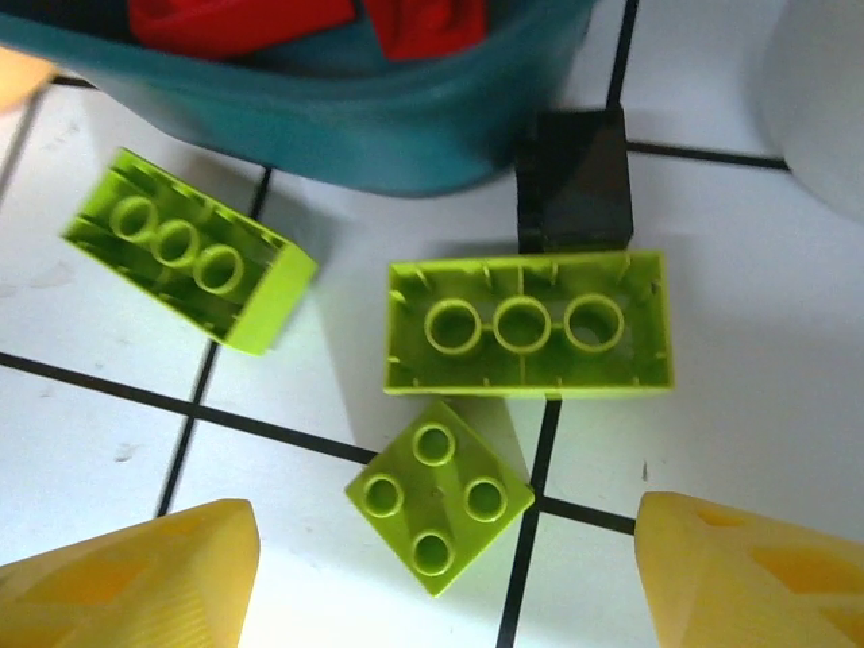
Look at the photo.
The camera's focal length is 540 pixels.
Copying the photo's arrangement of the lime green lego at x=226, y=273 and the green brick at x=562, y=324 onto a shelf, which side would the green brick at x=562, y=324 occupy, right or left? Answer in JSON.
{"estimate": "right"}
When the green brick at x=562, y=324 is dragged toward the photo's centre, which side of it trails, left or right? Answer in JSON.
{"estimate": "right"}
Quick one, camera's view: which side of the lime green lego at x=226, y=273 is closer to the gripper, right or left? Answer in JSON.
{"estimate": "right"}
